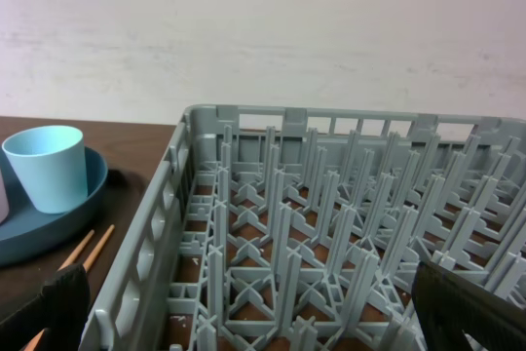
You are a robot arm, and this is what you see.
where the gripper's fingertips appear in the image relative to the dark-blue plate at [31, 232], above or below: below
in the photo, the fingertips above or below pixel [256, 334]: above
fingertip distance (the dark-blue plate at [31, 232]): 271mm
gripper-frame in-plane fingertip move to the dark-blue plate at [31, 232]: left: 198mm; down: 92mm
